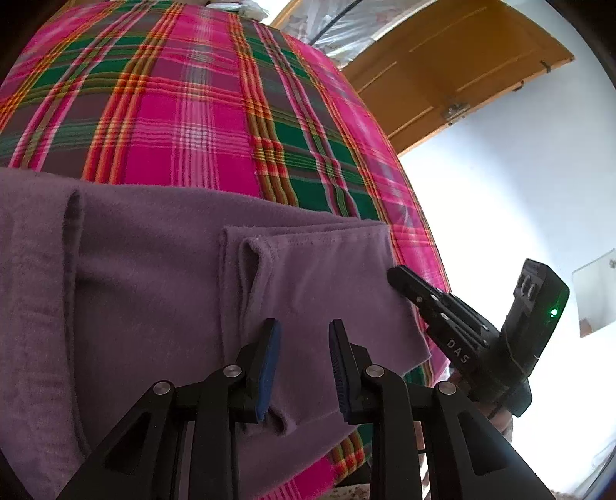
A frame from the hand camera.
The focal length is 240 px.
[request] Of the garment near (154, 277) and the spot at (367, 140), is the latter farther from the camera?
[reply] Yep
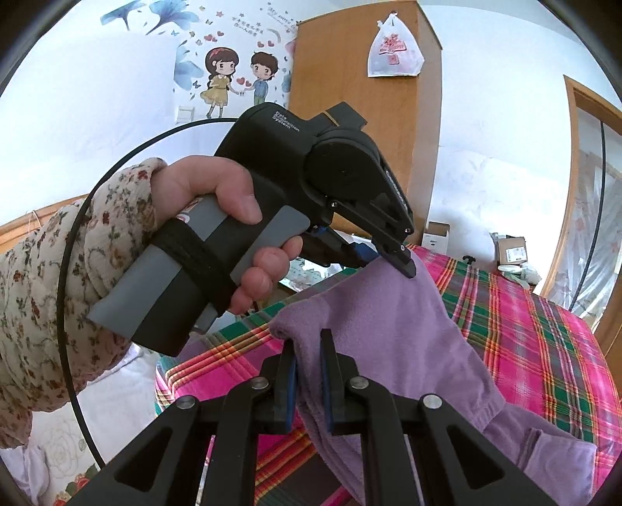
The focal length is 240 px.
[request] Of the spot at (310, 201) and the spot at (267, 369), is the latter farther from the camera?
[reply] Nope
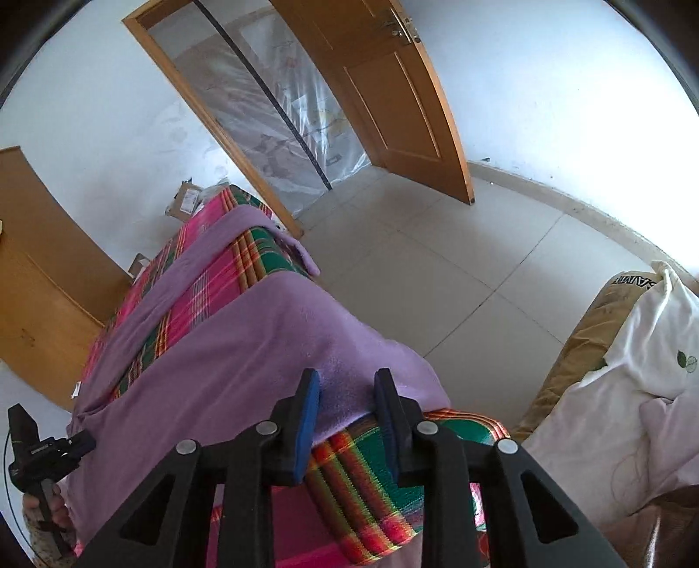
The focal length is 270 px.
[request] Of the blanket near (262, 341) and the open wooden door near (383, 87), is the latter farther from the camera?
[reply] Yep
